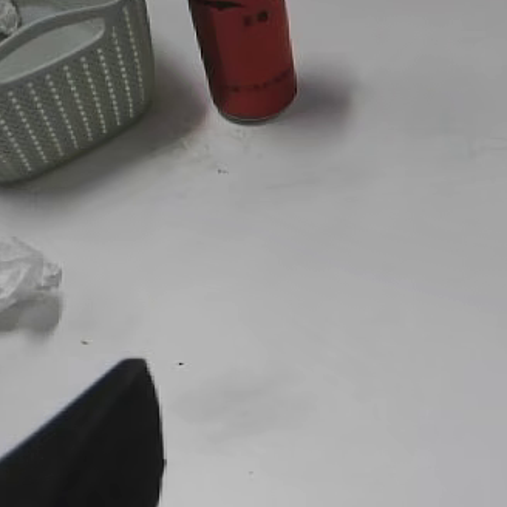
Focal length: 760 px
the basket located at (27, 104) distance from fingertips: 35.7 cm
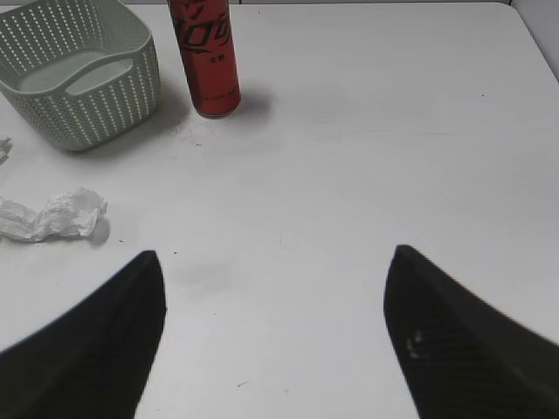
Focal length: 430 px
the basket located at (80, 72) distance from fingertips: 34.1 cm
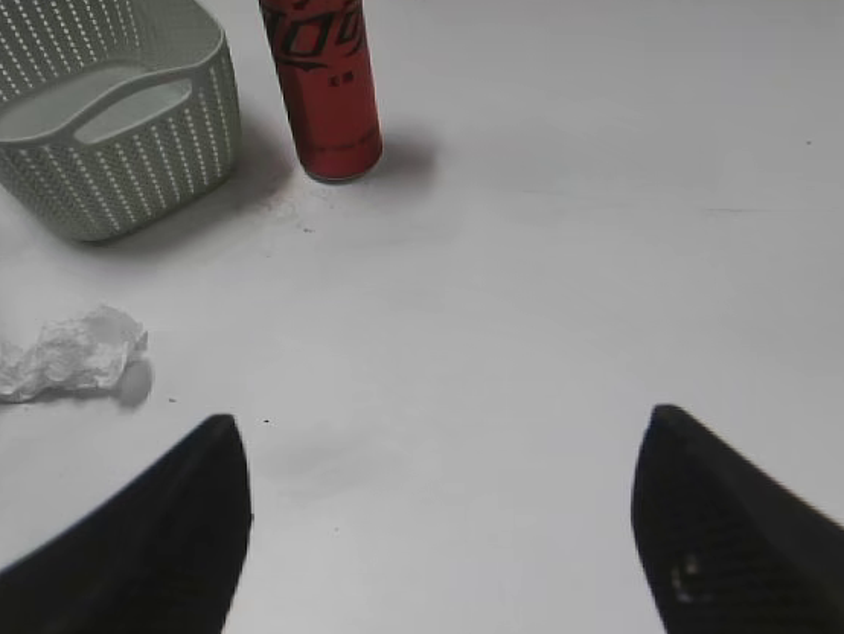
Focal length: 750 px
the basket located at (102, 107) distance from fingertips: 34.0 cm
